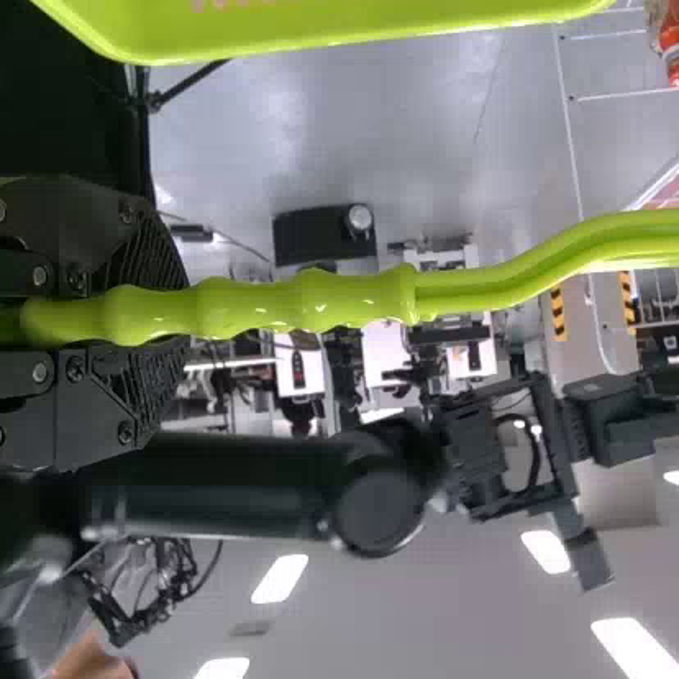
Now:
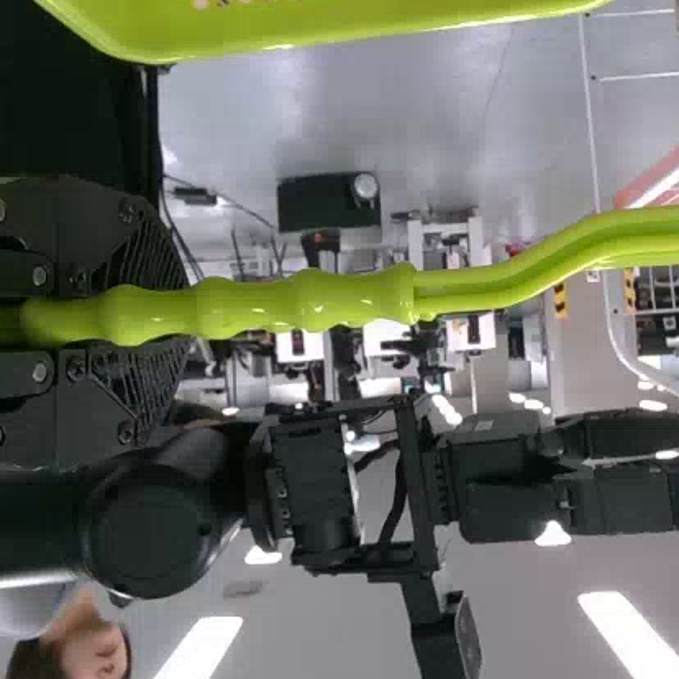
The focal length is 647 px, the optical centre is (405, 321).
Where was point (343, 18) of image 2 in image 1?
moved
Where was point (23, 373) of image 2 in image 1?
on the gripper
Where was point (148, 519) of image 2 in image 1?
moved
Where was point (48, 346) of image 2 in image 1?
on the gripper
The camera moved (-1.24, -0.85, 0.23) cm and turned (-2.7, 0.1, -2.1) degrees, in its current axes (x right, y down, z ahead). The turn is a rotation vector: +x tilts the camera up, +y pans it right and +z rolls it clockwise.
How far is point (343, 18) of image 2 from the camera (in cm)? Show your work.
Match in image 1: it moved, so can't triangulate
Depth: about 32.9 cm
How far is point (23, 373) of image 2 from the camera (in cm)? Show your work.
Match in image 1: it moves with the camera, so can't triangulate
Depth: about 14.4 cm
